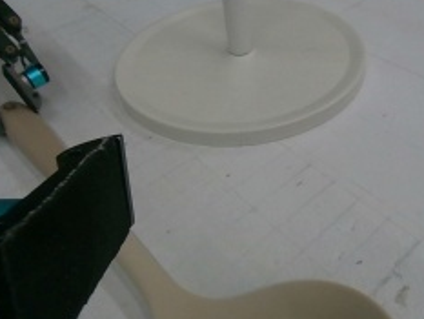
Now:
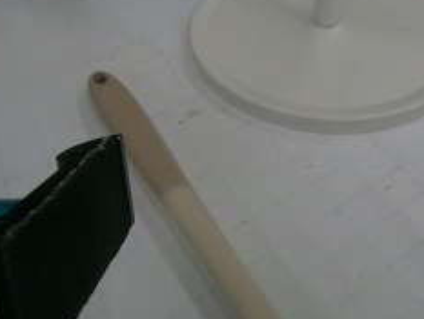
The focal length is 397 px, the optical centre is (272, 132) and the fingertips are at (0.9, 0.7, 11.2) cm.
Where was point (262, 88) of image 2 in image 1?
[182, 113]
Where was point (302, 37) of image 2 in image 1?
[217, 66]
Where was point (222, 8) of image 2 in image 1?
[145, 50]
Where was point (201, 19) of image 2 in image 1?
[125, 62]
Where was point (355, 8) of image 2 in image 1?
[265, 36]
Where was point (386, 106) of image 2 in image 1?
[293, 114]
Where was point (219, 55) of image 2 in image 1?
[141, 91]
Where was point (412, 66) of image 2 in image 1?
[316, 78]
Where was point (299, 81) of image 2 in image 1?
[215, 103]
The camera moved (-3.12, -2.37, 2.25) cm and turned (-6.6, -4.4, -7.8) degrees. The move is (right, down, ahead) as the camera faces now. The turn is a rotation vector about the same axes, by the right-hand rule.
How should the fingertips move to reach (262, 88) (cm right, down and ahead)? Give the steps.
Same point in image 1: (182, 113)
Lens distortion: small
Without the rotation = (182, 113) rotated by (6.6, 4.4, 7.8) degrees = (219, 57)
Shift in x = 219 − 262 = -43 px
Pixels from centre = 219 − 272 = -53 px
Depth = (focal length × move right − pixels from centre × move ahead) / shift = (397 × (-3.12) − (-53) × 2.25) / (-43) = (-1238.64 − (-119.25)) / (-43) = -1119.39 / (-43) = 26.0 cm
Right of the camera = (x − centre x) × depth / focal length = (262 − 272) × 26.0 / 397 = -0.7 cm
Down from the camera = (y − centre y) × depth / focal length = (88 − 132) × 26.0 / 397 = -2.9 cm
From the fingertips = (right, down, depth) − fingertips = (-0.7, -2.9, 26.0) − (0.9, 0.7, 11.2) = (-1.6, -3.6, 14.8) cm
Is that point where the fingertips would close? no
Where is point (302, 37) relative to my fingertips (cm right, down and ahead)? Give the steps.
Same point in image 1: (217, 66)
Lens distortion: small
Without the rotation = (217, 66) rotated by (6.6, 4.4, 7.8) degrees = (259, 14)
Shift in x = 259 − 302 = -43 px
Pixels from centre = 259 − 272 = -13 px
Depth = (focal length × move right − pixels from centre × move ahead) / shift = (397 × (-3.12) − (-13) × 2.25) / (-43) = (-1238.64 − (-29.25)) / (-43) = -1209.39 / (-43) = 28.1 cm
Right of the camera = (x − centre x) × depth / focal length = (302 − 272) × 28.1 / 397 = 2.1 cm
Down from the camera = (y − centre y) × depth / focal length = (37 − 132) × 28.1 / 397 = -6.7 cm
From the fingertips = (right, down, depth) − fingertips = (2.1, -6.7, 28.1) − (0.9, 0.7, 11.2) = (1.2, -7.4, 16.9) cm
Is that point where the fingertips would close? no
